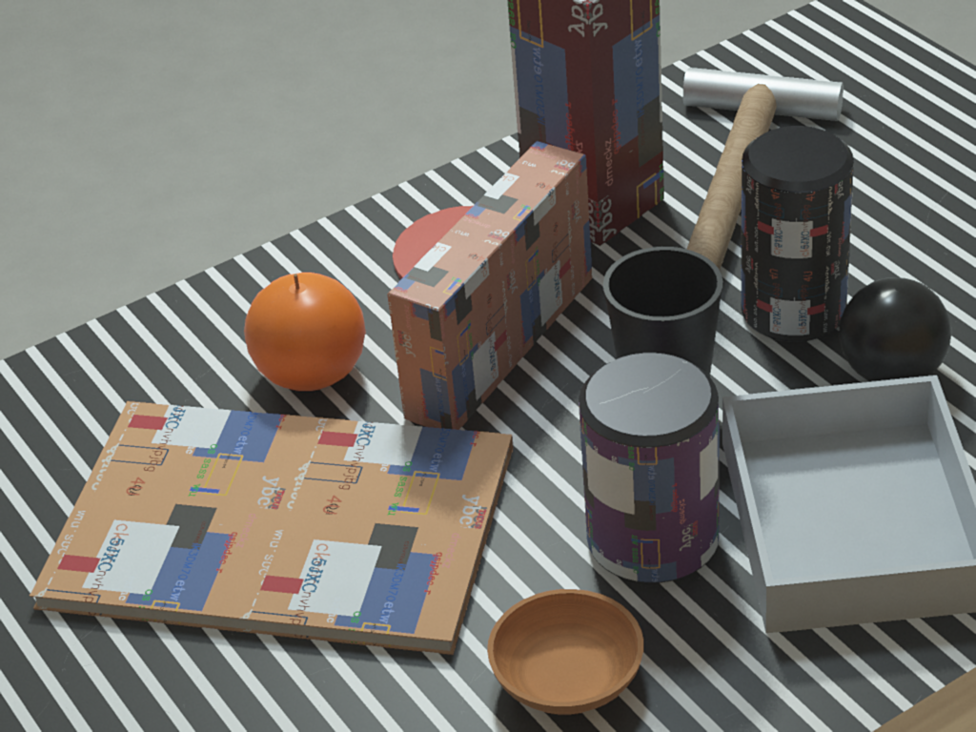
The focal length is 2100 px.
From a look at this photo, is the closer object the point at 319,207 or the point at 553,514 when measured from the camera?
the point at 553,514

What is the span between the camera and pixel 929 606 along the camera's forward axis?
1.115m

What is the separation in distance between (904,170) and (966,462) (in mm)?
332

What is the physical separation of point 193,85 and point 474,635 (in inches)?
82.55

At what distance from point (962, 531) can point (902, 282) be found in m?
0.159

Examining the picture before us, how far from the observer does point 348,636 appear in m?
1.135

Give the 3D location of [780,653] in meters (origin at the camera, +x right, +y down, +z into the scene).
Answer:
(0.154, 0.152, 1.108)

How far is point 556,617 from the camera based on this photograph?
1.123 m

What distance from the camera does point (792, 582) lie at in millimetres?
1097

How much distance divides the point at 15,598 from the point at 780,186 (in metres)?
0.498

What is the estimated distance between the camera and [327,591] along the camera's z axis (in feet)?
3.778

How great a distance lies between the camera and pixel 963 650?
43.32 inches

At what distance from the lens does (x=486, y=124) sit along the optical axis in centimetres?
297.2

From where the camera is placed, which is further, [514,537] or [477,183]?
[477,183]

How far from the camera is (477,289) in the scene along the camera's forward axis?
4.023 feet

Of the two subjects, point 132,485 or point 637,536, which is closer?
point 637,536

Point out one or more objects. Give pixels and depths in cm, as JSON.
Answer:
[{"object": "tray", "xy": [853, 503], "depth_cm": 118.5}, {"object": "bowl", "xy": [565, 650], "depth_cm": 111.5}]

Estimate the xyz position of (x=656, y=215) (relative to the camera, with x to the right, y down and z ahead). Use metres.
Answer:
(0.113, -0.101, 1.410)
